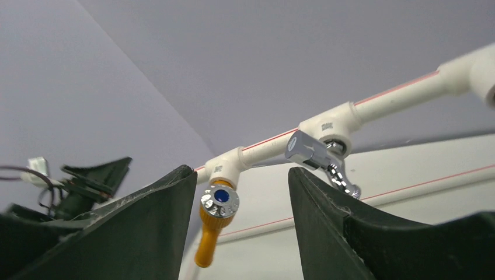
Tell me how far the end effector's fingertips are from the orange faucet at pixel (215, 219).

0.111 m

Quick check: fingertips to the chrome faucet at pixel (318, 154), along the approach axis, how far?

0.053 m

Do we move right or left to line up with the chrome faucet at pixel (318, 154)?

right

